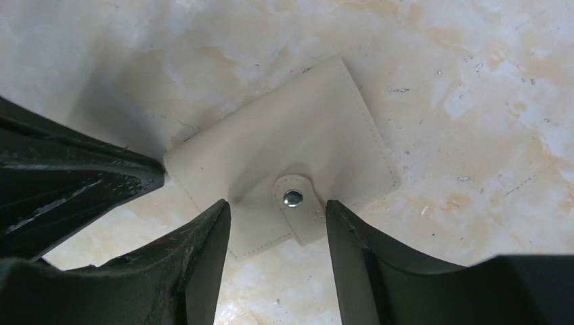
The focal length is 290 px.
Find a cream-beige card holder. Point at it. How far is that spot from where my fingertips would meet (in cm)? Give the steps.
Where the fingertips would meet: at (279, 204), depth ≈ 14.9 cm
Cream-beige card holder: at (298, 142), depth ≈ 14.7 cm
Ahead = object depth - fingertip depth = 14.7 - 14.9 = -0.2 cm
Right of the fingertips ≈ 0.9 cm
Down from the fingertips ≈ -3.1 cm
Straight-line distance = sqrt(ahead^2 + right^2 + down^2) = sqrt((-0.2)^2 + 0.9^2 + (-3.1)^2) = 3.2 cm
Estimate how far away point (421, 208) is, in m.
0.167
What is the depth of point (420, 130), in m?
0.156
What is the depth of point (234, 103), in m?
0.159
